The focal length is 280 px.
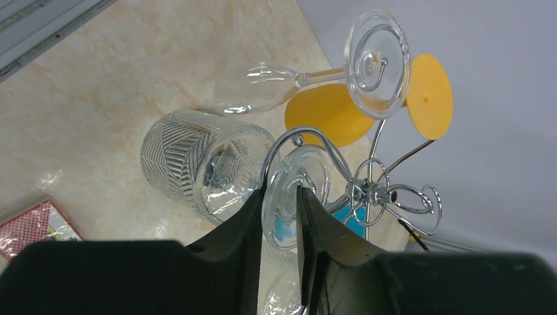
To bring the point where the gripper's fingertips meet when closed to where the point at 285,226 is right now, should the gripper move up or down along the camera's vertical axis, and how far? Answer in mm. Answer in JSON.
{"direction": "down", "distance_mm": 20}

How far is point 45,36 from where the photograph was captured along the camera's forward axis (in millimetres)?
336

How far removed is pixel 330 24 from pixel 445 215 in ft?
2.382

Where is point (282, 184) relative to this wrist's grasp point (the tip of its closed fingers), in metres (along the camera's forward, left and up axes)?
(0.006, 0.001, 0.005)

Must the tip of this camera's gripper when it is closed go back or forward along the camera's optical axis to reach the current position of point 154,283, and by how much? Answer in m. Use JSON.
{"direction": "back", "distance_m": 0.116}

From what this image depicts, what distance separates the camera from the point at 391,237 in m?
0.982

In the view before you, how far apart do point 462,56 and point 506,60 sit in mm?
66

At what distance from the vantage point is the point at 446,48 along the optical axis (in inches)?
20.06

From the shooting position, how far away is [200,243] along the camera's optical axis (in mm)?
79

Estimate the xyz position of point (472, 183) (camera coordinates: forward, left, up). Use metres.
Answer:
(0.748, -0.504, -0.069)

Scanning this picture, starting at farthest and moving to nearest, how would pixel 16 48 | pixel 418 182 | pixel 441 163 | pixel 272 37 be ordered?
pixel 418 182
pixel 441 163
pixel 272 37
pixel 16 48

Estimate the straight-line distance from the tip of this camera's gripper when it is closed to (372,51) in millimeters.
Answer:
125

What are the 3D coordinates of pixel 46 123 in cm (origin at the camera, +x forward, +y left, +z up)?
(33.8, 28.4, 4.2)

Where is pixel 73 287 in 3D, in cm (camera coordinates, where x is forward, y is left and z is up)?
(3.1, 2.3, -1.4)

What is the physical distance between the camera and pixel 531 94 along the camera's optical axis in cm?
49.4

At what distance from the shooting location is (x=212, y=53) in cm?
47.6

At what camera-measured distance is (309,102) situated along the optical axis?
34.9 centimetres

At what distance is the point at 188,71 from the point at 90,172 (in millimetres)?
204

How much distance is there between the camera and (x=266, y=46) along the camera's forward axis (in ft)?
1.806

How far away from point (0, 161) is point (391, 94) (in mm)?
414

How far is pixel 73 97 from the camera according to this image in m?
0.354

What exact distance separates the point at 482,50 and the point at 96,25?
23.37 inches

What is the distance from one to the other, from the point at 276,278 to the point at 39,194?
0.451 metres

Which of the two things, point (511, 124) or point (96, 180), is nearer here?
point (96, 180)

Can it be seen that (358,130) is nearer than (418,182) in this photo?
Yes

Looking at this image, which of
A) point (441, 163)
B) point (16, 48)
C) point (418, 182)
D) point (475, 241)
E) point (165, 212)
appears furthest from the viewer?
point (475, 241)
